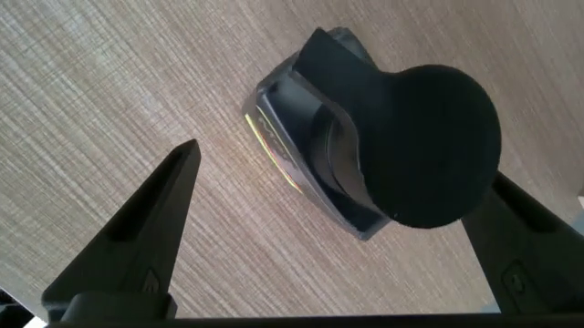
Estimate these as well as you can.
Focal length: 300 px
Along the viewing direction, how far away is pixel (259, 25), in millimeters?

176 millimeters

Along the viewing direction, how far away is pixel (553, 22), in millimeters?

220 millimeters

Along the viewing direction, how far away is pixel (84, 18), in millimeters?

156 millimeters

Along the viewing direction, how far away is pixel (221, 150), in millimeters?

177 millimeters

